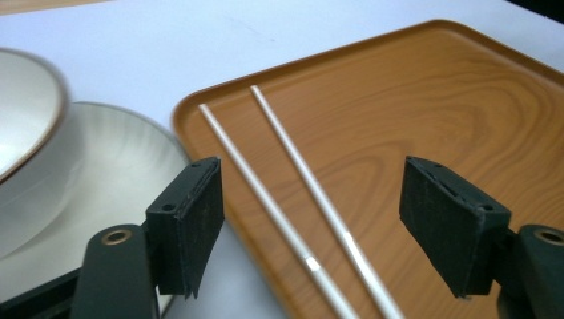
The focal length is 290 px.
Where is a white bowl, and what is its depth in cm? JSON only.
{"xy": [40, 201], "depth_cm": 11.8}
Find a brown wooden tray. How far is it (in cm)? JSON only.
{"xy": [427, 93], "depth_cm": 27.6}
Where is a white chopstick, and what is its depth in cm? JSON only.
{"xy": [382, 298], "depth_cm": 15.2}
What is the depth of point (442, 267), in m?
0.079
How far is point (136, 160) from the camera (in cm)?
18.5
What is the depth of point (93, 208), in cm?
16.5
